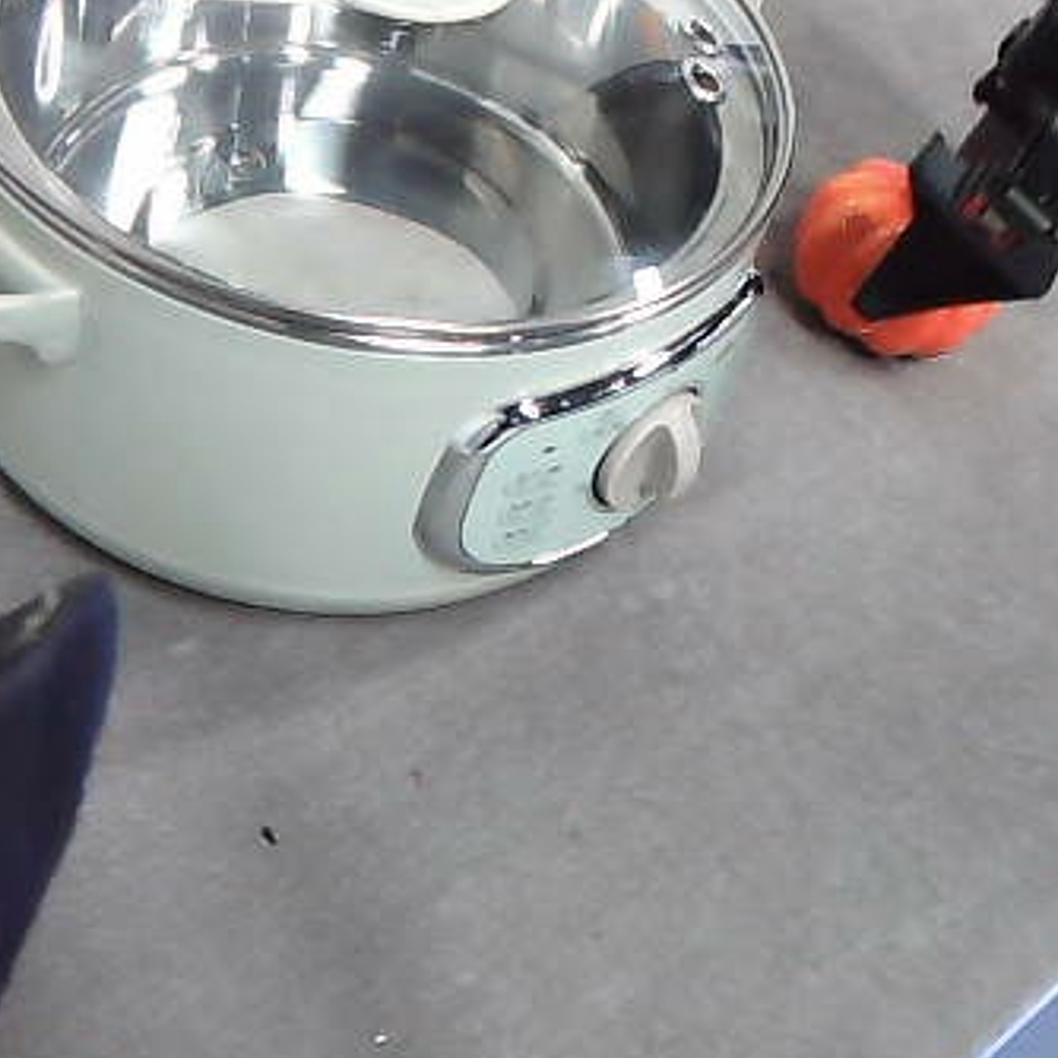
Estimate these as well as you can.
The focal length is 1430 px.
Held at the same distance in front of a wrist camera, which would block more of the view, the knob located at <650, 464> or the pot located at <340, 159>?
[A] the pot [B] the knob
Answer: A
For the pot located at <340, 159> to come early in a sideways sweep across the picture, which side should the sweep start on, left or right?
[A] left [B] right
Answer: A
